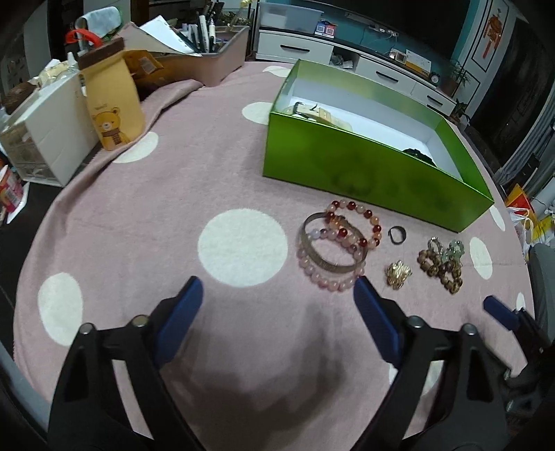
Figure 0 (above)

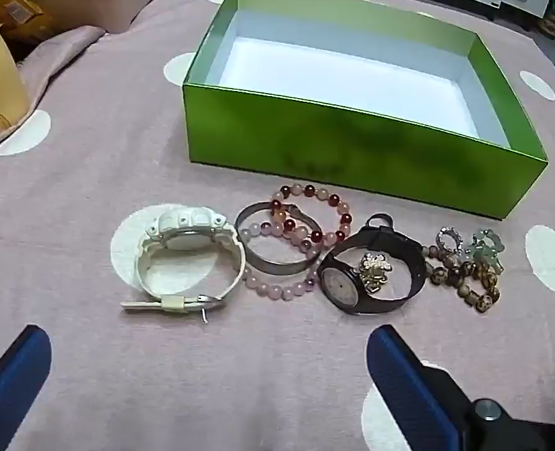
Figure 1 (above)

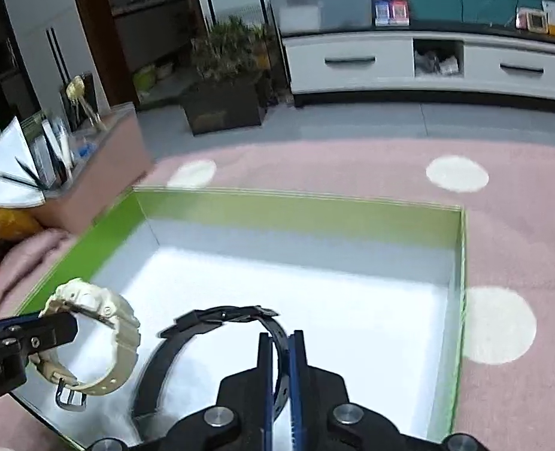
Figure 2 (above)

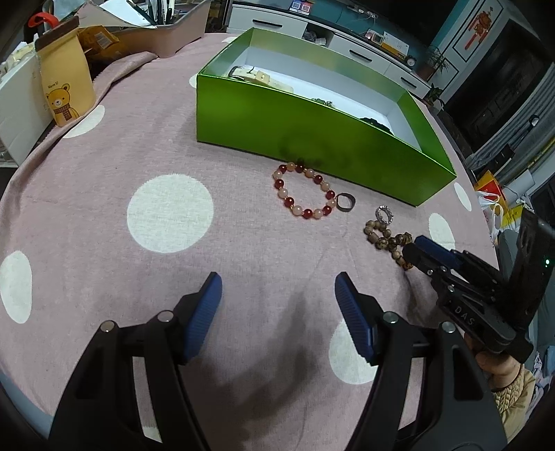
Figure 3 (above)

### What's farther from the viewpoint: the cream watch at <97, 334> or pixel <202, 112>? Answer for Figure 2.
pixel <202, 112>

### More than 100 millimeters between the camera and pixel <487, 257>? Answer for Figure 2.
Yes.

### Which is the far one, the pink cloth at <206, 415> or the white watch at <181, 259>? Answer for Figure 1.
white watch

